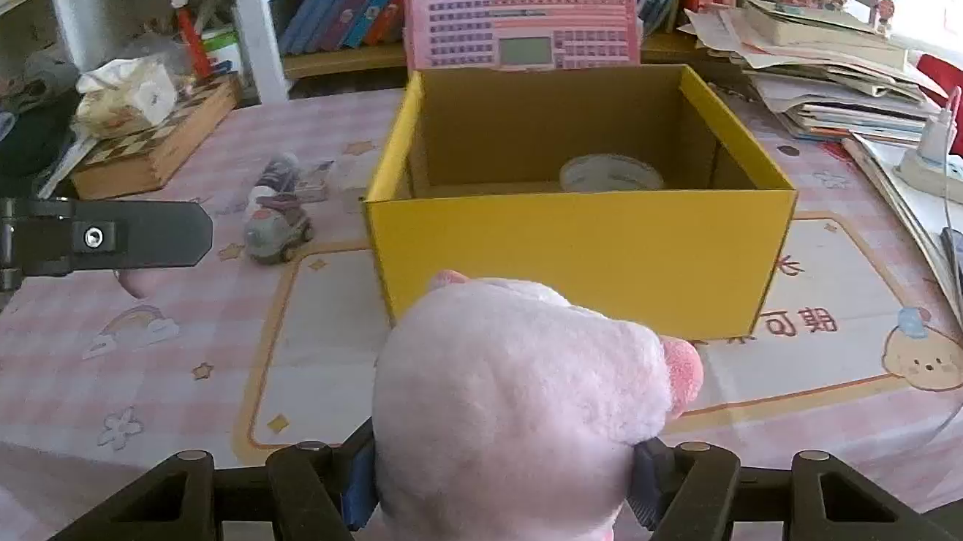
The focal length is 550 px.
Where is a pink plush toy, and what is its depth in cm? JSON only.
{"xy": [519, 412], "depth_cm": 9.5}
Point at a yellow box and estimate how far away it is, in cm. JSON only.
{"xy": [578, 259], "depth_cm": 29.7}
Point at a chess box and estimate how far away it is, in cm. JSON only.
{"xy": [153, 149], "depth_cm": 52.8}
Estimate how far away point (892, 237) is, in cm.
42.6
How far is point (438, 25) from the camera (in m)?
0.664
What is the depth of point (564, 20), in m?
0.665
